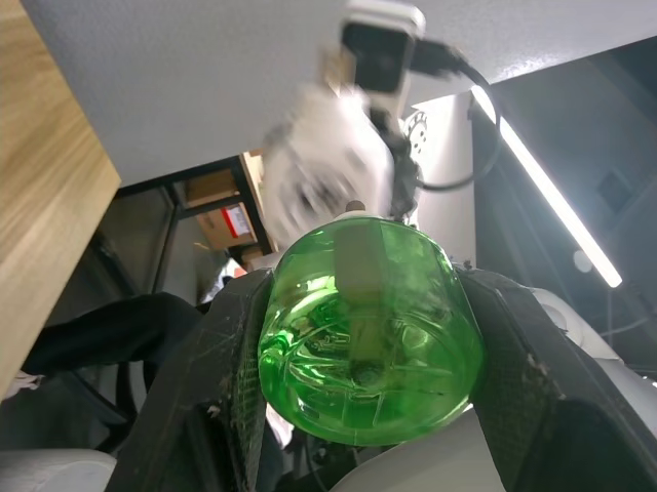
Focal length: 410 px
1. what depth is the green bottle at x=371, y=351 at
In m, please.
About 0.077 metres.
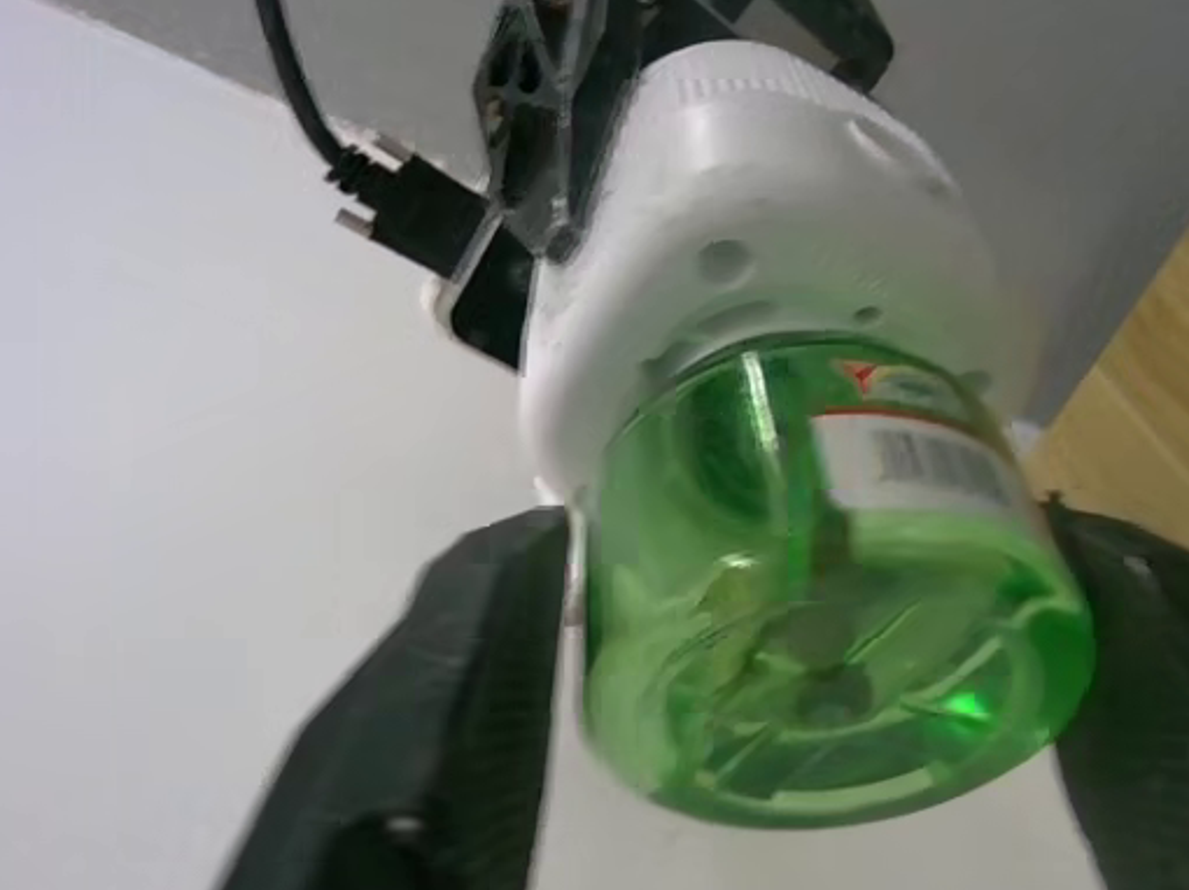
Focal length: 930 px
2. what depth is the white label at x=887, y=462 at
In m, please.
About 0.079 metres.
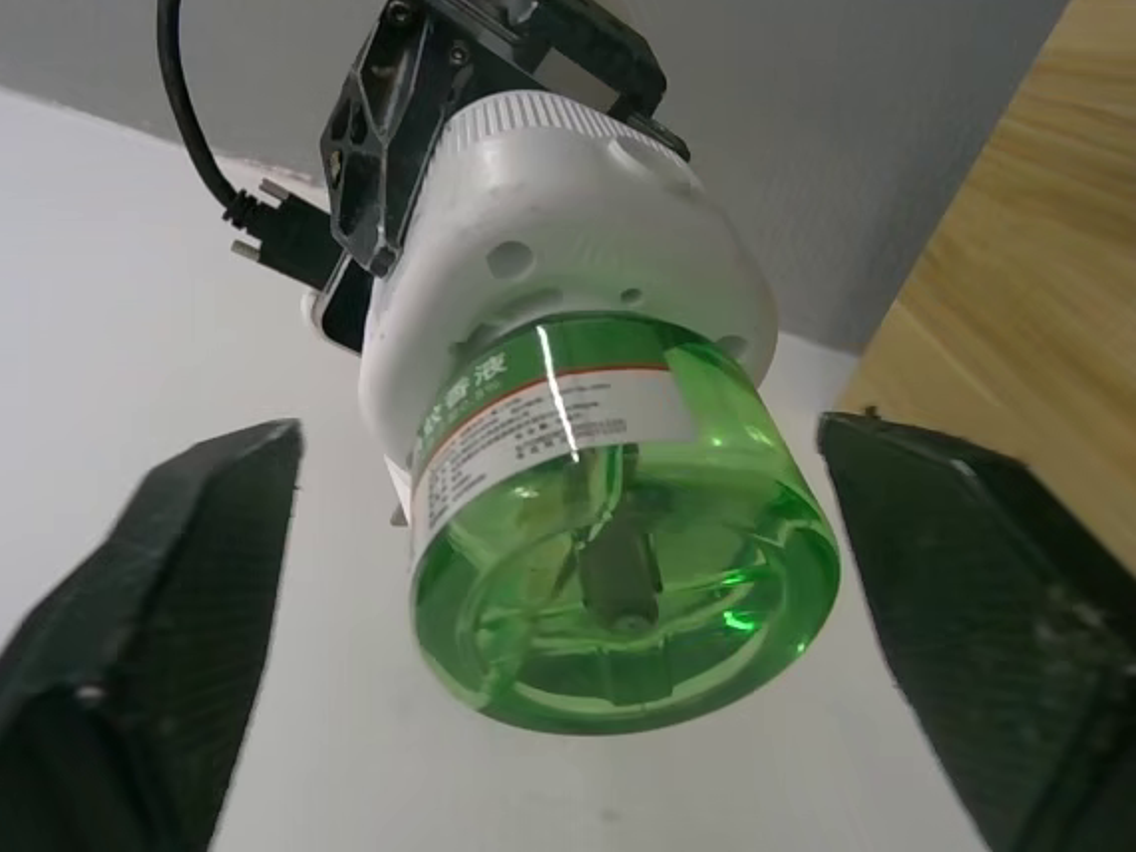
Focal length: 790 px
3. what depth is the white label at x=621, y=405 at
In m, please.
About 0.086 metres.
